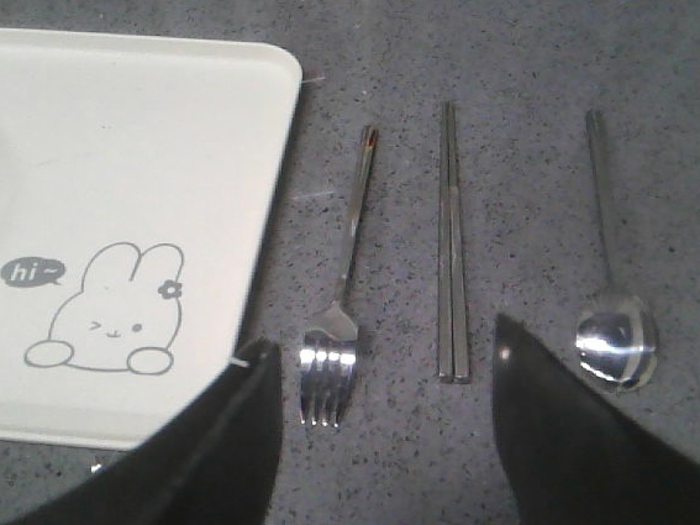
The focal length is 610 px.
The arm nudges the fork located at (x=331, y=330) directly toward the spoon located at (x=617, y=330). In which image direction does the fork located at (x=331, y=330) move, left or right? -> right
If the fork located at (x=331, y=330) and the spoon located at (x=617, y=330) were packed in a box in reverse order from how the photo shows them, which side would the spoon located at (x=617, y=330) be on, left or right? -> left
